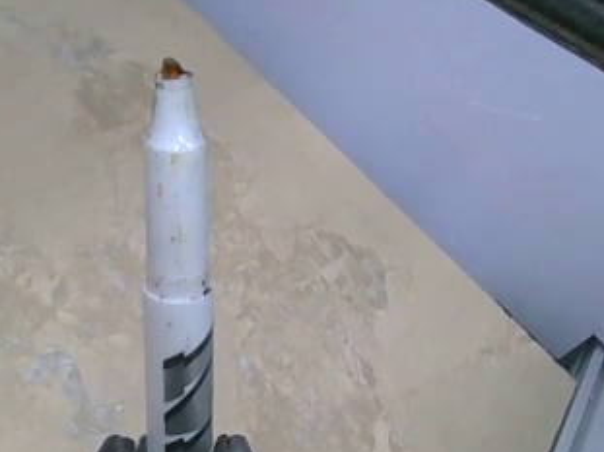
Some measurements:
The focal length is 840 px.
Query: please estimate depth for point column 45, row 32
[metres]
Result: 0.593 m
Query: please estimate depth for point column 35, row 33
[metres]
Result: 0.586 m
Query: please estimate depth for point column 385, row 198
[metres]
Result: 0.700 m
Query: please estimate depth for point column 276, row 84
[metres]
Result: 0.746 m
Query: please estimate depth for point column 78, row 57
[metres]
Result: 0.596 m
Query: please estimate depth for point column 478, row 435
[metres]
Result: 0.590 m
